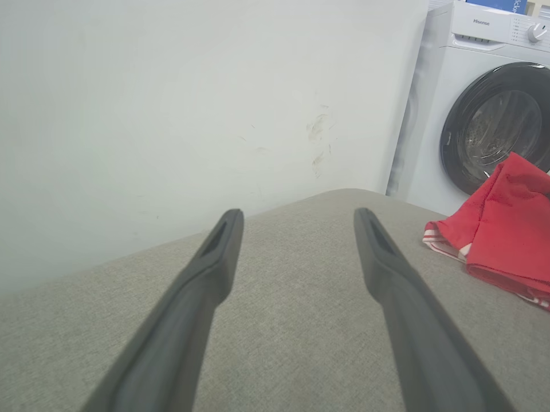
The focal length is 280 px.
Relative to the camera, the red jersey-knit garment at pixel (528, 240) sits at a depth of 12.5 in.
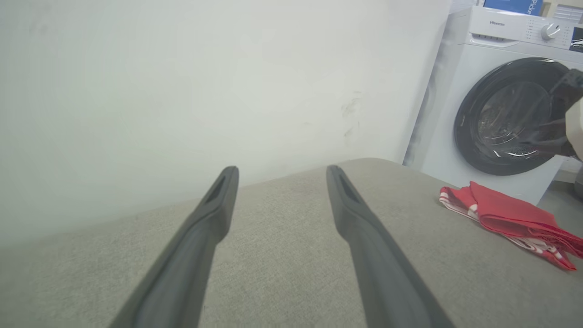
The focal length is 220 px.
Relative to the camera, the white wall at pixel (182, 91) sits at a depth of 17.4 in.
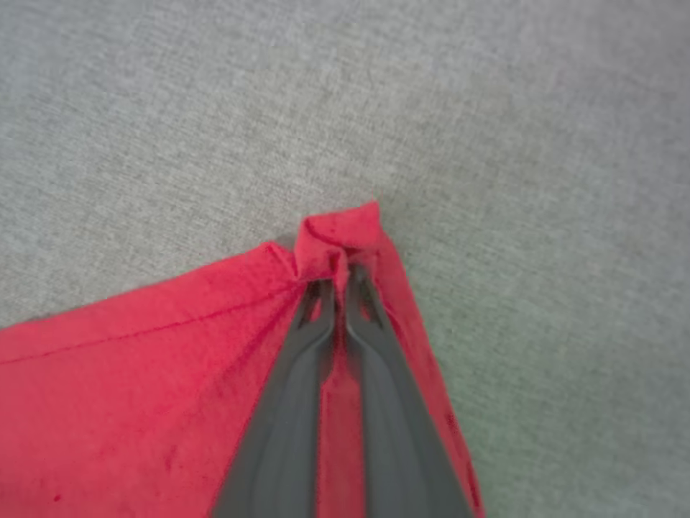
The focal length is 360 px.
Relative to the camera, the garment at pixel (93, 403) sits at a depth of 4.1 in.
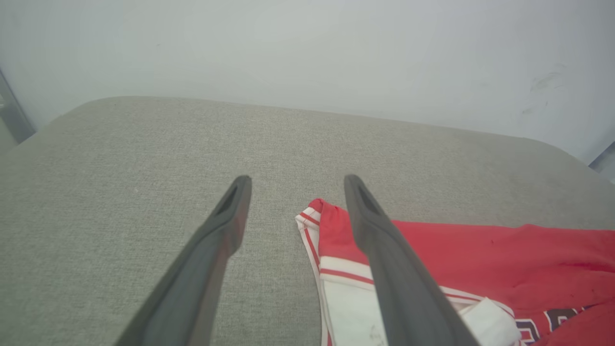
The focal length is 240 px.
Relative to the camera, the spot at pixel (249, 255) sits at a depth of 8.1 in.
